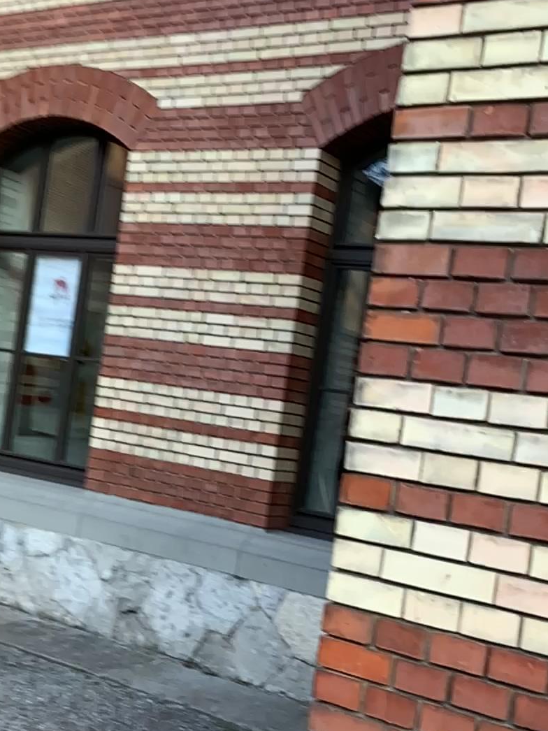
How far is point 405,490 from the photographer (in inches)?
88.5

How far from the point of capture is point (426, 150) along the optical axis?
2306 millimetres

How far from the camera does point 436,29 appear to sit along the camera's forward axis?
7.67ft

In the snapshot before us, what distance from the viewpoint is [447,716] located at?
214 cm

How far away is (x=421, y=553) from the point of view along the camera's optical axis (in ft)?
7.25

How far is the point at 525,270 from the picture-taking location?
2.16 meters

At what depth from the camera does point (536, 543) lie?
2.07 metres

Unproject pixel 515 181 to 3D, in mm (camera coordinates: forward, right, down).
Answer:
(2196, 472, -358)

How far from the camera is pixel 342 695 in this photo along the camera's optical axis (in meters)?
2.29

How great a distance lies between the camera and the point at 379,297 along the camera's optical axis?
2310 mm
